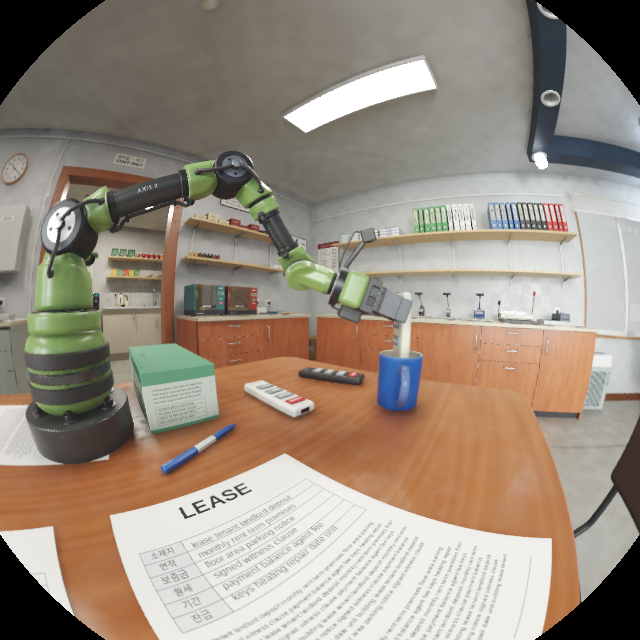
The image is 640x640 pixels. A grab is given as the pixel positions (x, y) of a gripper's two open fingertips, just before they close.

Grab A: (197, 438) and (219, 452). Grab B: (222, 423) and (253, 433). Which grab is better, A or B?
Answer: A

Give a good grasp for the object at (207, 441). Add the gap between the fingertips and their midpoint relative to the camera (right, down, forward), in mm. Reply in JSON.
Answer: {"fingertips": [[187, 441], [216, 457]], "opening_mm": 56, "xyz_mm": [-145, 157, 227]}

